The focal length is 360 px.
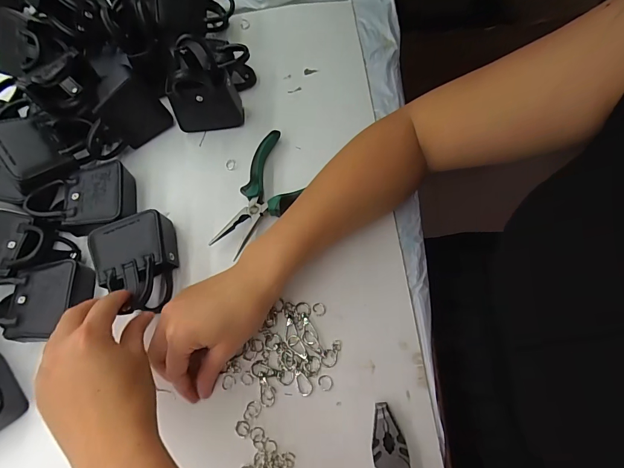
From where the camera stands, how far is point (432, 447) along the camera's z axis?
306 millimetres

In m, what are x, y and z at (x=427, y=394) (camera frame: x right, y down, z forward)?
(0.102, 0.141, 0.321)

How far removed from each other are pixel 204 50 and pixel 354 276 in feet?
0.961

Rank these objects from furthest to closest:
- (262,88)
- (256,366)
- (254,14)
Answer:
(254,14) > (262,88) > (256,366)

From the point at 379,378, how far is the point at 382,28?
0.453 meters

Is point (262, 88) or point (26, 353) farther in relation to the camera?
point (262, 88)

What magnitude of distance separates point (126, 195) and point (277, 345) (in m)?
0.241

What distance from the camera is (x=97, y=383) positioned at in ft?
0.789

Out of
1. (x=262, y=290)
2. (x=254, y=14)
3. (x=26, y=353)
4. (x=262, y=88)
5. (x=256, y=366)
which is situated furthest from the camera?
(x=254, y=14)

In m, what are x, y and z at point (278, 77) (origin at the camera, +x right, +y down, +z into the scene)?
(-0.044, -0.204, 0.476)

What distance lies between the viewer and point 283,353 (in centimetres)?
34.1

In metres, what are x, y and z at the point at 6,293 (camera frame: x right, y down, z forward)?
(-0.317, 0.062, 0.378)

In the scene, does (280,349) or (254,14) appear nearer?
(280,349)

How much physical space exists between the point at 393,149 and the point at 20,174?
1.222ft

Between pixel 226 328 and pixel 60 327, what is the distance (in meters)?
0.121

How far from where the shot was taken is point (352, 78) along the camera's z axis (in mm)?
475

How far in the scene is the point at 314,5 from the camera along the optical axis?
1.732ft

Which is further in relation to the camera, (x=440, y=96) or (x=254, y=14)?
(x=254, y=14)

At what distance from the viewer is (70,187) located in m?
0.393

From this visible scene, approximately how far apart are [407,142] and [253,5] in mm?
364

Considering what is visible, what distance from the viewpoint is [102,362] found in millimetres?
249

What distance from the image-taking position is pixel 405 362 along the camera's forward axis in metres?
0.333

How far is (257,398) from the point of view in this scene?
330mm
